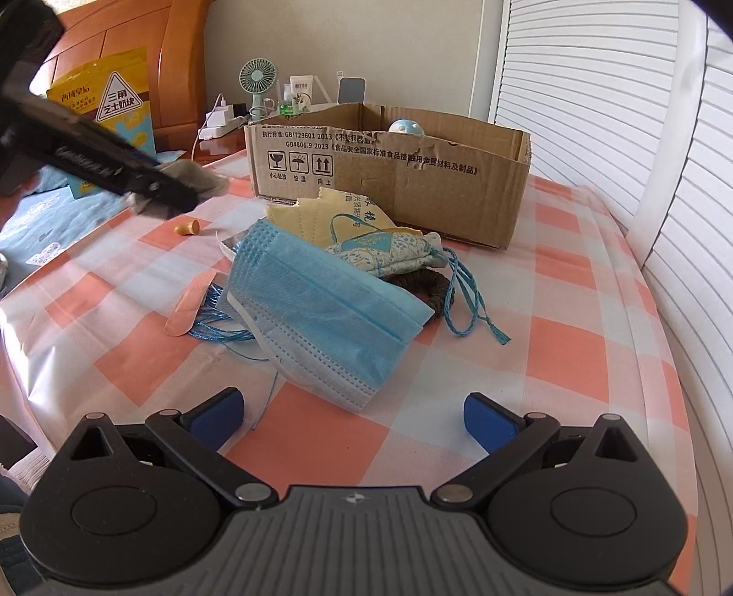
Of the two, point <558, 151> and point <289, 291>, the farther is point <558, 151>.
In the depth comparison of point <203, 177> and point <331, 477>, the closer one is point <331, 477>.
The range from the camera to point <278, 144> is 270 mm.
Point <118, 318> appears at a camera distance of 187 mm.
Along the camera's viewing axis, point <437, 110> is 898 mm out.
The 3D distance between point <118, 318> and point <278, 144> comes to 195 mm.
